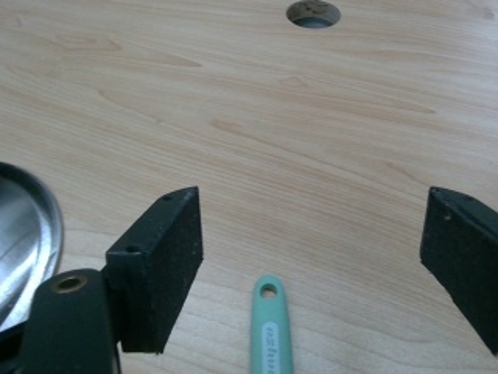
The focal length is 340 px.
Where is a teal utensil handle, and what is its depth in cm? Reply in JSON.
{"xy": [274, 306], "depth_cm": 15.3}
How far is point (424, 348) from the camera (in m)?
0.15
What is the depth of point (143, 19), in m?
0.30
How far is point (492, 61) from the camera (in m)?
0.27
